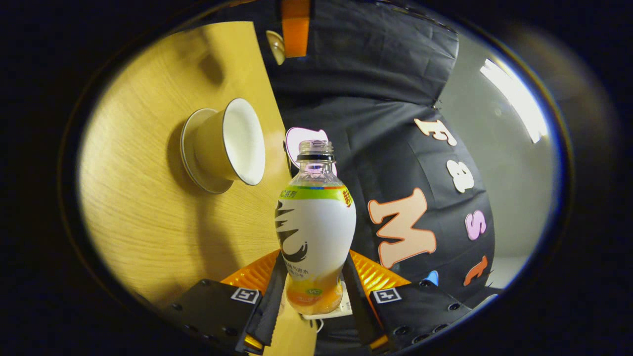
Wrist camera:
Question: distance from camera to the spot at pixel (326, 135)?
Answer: About 803 millimeters

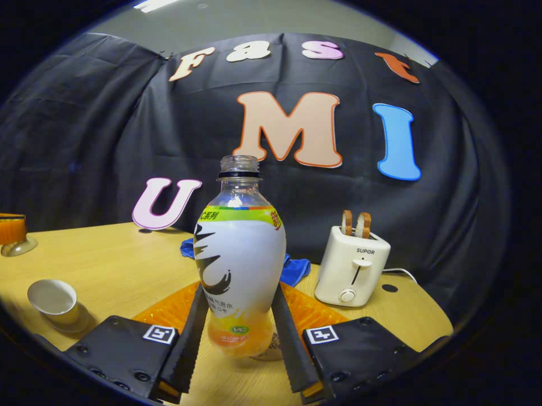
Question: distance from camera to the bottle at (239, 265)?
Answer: About 81 millimeters

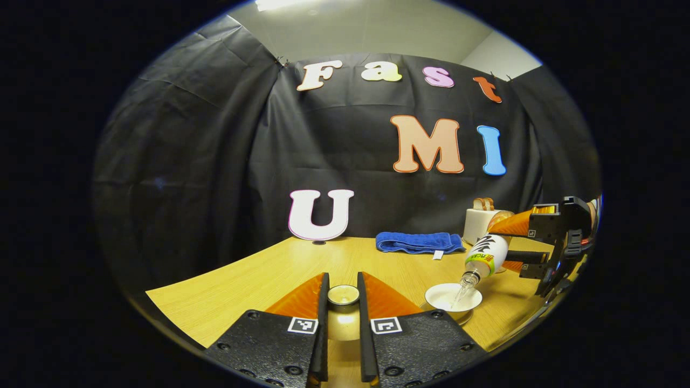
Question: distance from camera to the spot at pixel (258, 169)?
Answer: About 747 millimeters

